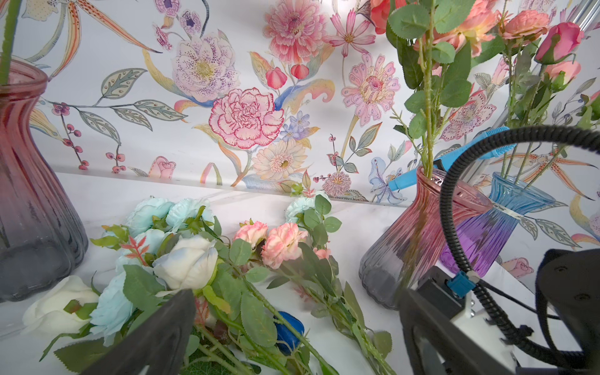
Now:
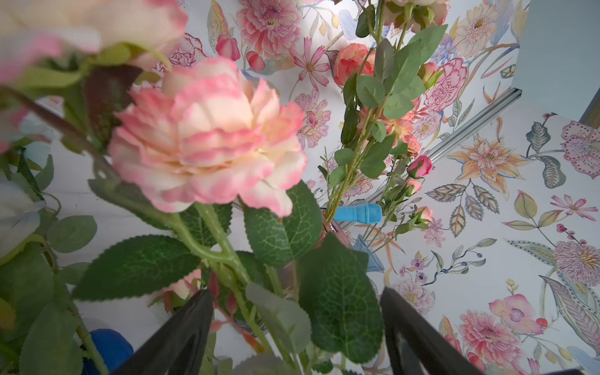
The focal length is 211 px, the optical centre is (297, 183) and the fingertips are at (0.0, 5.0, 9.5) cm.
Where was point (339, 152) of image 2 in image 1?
[409, 100]
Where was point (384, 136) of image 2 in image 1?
[454, 52]
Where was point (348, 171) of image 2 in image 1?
[426, 115]
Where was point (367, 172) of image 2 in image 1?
[453, 103]
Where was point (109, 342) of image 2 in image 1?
[286, 316]
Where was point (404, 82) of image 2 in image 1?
out of view
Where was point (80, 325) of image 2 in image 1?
[265, 304]
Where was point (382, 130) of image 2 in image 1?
[447, 49]
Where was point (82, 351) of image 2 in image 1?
[274, 319]
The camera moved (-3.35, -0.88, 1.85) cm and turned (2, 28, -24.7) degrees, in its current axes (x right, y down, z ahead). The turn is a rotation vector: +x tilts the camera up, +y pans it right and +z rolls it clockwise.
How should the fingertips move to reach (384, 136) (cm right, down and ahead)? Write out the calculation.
Match in image 1: (454, 52)
Lens distortion: small, but non-square pixels can throw off triangulation
Depth by eye ≈ 27.9 cm
Right of the camera ≈ 11.6 cm
Down from the camera ≈ -5.8 cm
Offset = (right, down, depth) − fingertips = (11.6, -5.8, 27.9) − (0.0, 5.0, 9.5) = (11.6, -10.8, 18.4) cm
Would closing now pinch that exact spot? no
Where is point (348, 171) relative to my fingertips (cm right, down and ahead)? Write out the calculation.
Match in image 1: (426, 115)
Lens distortion: small
Corrected for the turn = (426, 115) rotated by (-2, -28, 24.7) degrees = (323, 163)
Parallax in x = 323 − 348 = -25 px
Pixels from centre = 323 − 297 = 26 px
Depth = (focal length × move right − pixels from centre × move ahead) ÷ parallax = (211 × (-3.35) − 26 × 1.85) ÷ (-25) = (-706.85 − 48.1) ÷ (-25) = -754.95 ÷ (-25) = 30.2 cm
Right of the camera = (x − centre x) × depth ÷ focal length = (348 − 297) × 30.2 ÷ 211 = 7.3 cm
Down from the camera = (y − centre y) × depth ÷ focal length = (171 − 183) × 30.2 ÷ 211 = -1.7 cm
Offset = (right, down, depth) − fingertips = (7.3, -1.7, 30.2) − (0.0, 5.0, 9.5) = (7.3, -6.7, 20.7) cm
Would closing now pinch that exact spot? no
